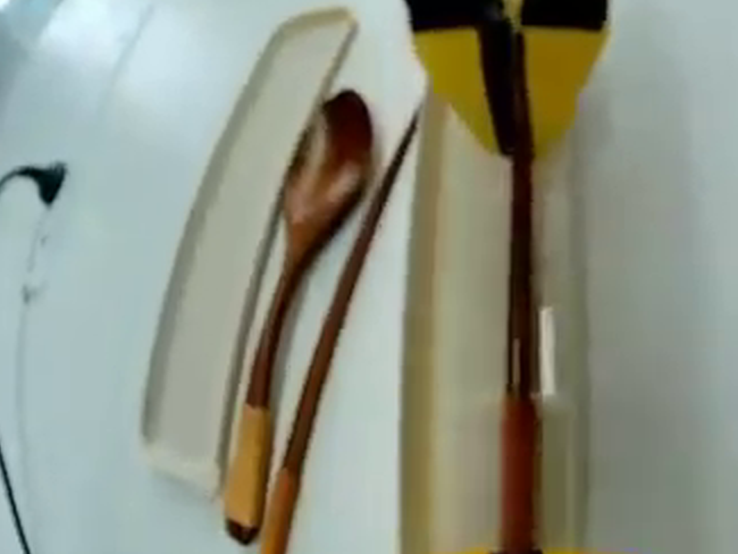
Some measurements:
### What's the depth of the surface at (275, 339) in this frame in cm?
17.9 cm

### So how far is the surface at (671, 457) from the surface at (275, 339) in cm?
14.4 cm

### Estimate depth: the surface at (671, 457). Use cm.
11.2 cm

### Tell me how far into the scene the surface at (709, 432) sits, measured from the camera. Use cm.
10.9 cm

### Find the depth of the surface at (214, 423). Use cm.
18.9 cm

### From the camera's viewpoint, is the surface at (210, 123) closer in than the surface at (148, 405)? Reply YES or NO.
NO

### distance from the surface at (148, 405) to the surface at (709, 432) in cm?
23.3 cm

